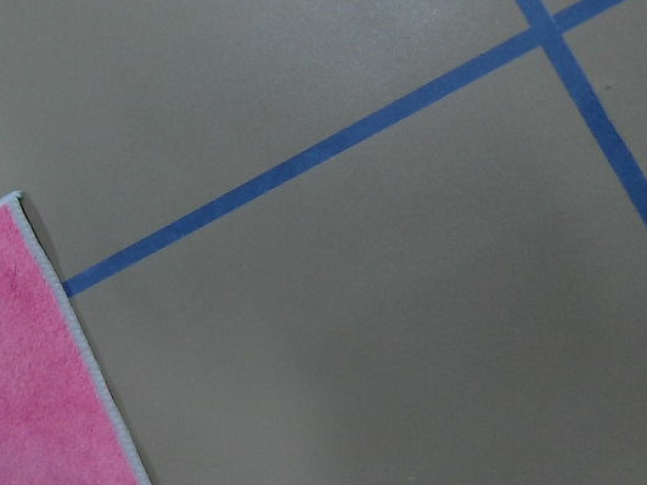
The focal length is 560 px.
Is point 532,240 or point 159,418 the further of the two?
point 159,418

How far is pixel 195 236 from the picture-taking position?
0.996ft

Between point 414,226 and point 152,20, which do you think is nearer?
point 414,226

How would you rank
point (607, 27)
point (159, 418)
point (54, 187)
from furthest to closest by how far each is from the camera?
point (54, 187), point (159, 418), point (607, 27)

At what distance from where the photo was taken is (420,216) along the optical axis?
11.04 inches

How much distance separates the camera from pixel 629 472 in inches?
10.04

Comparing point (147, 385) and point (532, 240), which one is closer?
point (532, 240)

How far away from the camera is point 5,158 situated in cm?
33.2

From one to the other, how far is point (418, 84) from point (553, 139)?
70mm

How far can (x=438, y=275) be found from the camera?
277 millimetres

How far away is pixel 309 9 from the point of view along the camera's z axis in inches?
11.79

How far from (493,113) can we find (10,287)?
0.283m

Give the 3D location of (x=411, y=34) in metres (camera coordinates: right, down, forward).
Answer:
(0.045, -0.106, 0.288)

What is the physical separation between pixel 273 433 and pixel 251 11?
22.6 cm

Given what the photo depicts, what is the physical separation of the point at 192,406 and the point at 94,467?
6.6 cm

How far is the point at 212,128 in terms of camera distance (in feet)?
1.004

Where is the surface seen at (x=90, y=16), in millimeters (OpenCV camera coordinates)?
(-138, -134, 327)

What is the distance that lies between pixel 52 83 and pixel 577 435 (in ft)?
1.114

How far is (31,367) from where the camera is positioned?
1.033 ft

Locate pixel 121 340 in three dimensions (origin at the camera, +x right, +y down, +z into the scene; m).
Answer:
(-0.112, 0.055, 0.308)

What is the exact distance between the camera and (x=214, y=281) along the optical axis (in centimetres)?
29.9

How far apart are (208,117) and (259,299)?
0.104m

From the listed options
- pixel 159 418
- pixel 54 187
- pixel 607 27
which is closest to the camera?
pixel 607 27
